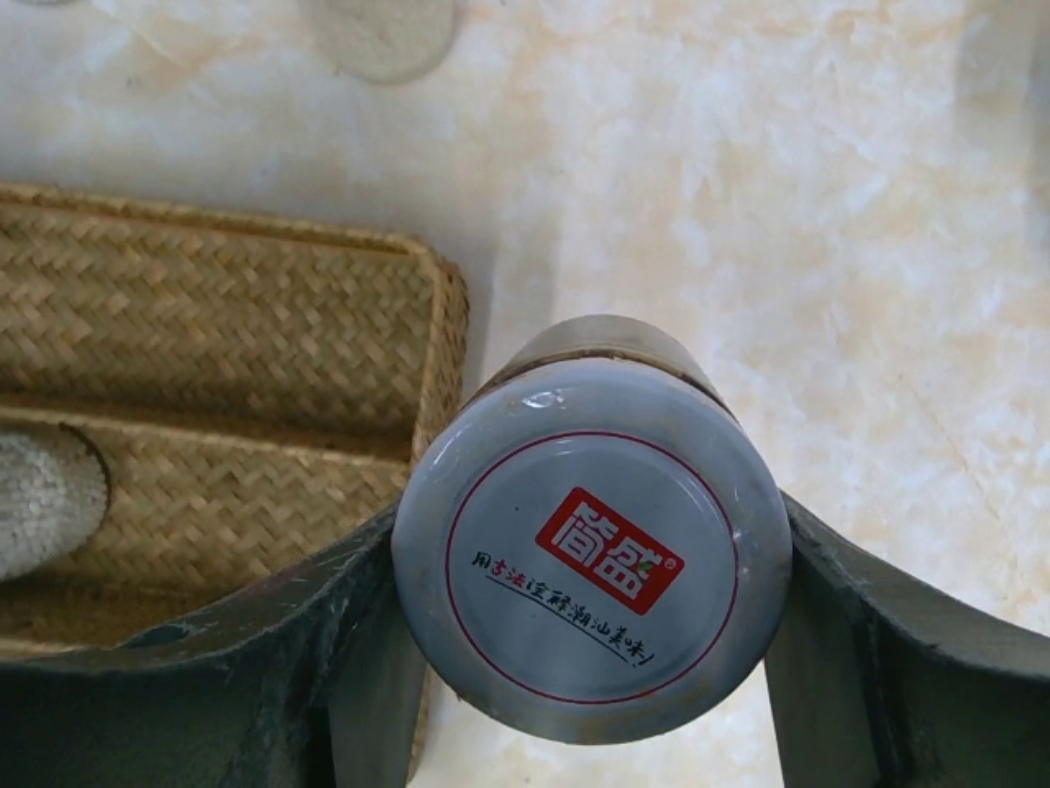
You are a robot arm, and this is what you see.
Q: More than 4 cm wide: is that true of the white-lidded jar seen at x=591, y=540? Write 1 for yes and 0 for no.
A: 1
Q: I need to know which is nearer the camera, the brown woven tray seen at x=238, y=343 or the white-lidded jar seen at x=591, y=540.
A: white-lidded jar
